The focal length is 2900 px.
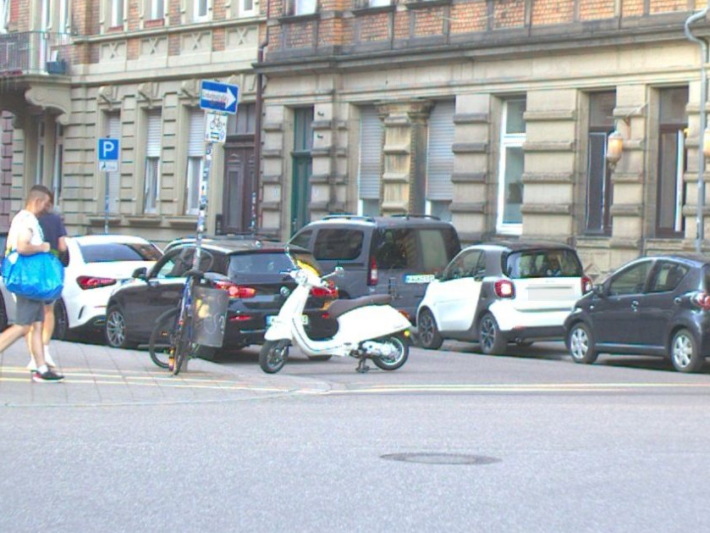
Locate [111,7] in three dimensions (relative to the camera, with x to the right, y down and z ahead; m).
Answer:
(-5.31, -5.59, 63.03)

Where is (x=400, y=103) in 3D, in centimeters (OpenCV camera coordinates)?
(81, -284, 5094)

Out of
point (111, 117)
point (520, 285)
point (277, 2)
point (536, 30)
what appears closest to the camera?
point (520, 285)

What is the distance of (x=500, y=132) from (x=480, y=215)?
1452 millimetres

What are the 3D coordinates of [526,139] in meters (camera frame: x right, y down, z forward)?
(2.80, -2.05, 47.14)

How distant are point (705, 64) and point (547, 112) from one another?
5.70 meters

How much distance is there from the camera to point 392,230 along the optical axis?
4287 centimetres

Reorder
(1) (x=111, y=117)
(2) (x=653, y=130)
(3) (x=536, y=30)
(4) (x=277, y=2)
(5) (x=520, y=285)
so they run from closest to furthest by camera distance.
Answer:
(5) (x=520, y=285) → (2) (x=653, y=130) → (3) (x=536, y=30) → (4) (x=277, y=2) → (1) (x=111, y=117)

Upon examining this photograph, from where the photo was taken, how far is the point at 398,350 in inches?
1264

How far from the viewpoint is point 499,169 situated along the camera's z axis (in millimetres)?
47442

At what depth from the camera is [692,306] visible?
36152 millimetres

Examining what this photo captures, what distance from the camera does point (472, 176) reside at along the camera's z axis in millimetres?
48747

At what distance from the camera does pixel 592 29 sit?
4484 cm

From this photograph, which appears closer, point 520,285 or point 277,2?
point 520,285

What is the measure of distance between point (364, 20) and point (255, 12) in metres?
5.01

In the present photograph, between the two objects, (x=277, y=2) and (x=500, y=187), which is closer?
(x=500, y=187)

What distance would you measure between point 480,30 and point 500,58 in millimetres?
877

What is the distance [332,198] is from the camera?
53374 mm

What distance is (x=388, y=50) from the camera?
5100 cm

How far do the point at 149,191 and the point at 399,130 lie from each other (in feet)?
36.4

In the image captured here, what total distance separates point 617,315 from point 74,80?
1088 inches

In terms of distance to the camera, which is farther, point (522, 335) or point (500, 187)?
point (500, 187)

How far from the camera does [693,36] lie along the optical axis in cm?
4197
